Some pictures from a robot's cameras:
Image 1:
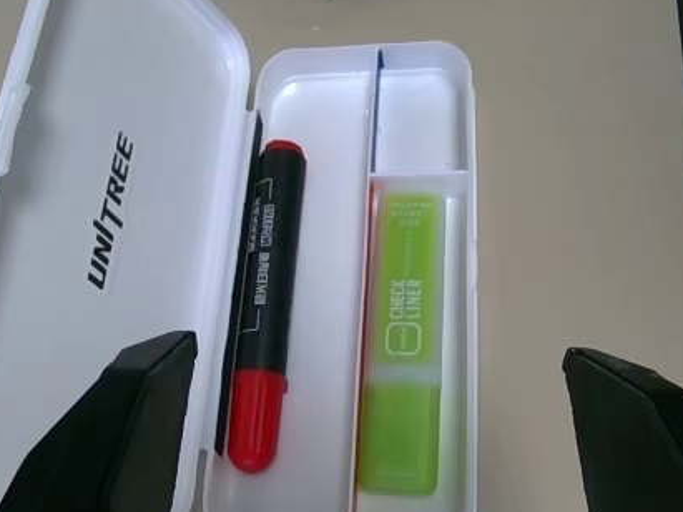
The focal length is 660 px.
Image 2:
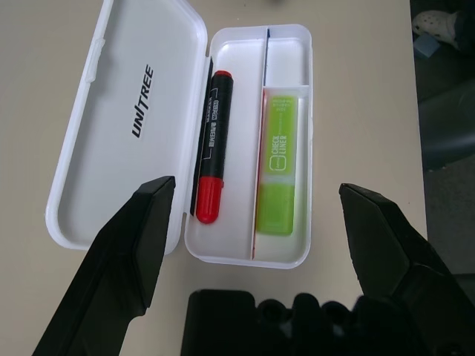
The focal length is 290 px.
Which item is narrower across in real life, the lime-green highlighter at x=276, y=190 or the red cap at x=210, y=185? the red cap
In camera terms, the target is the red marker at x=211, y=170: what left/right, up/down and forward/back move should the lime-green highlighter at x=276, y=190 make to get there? 4.6 centimetres left, 1.5 centimetres up, 0.9 centimetres forward
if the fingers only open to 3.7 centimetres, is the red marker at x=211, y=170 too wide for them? no
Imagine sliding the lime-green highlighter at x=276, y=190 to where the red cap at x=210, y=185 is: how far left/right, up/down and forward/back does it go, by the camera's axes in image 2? 4.6 centimetres left, 0.3 centimetres up, 0.7 centimetres forward
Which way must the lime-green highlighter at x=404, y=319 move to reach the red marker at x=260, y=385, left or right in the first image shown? left
